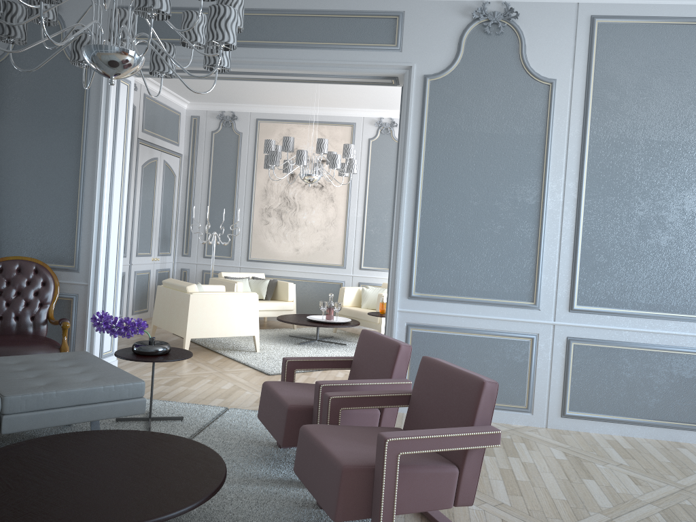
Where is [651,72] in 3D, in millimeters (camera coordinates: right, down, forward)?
(1858, -1090, 3690)

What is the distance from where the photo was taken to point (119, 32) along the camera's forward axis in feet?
7.49

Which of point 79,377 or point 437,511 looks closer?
point 437,511

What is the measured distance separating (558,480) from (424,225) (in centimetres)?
168

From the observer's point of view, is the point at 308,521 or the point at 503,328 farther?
the point at 503,328

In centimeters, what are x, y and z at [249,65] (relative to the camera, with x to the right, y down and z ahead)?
(-66, -124, 403)

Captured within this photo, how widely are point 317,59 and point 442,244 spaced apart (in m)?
1.46

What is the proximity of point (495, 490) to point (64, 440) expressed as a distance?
1.85 meters

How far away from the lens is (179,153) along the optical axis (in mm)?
7783

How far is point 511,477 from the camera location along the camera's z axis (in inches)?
114

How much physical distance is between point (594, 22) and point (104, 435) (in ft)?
11.6

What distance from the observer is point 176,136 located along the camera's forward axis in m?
7.64

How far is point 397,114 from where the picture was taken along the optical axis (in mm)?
7509

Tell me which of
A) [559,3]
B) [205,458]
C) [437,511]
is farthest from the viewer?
[559,3]

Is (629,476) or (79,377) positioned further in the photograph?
(629,476)

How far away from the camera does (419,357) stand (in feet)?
12.7

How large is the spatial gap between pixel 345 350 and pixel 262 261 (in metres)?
2.27

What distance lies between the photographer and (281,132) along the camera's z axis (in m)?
7.72

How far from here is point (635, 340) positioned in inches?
146

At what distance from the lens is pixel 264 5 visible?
4.01 m

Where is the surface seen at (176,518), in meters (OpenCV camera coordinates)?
(-0.64, 0.99, 2.24)

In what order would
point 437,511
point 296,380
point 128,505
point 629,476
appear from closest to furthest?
point 128,505
point 437,511
point 629,476
point 296,380

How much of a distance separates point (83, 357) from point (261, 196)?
473cm
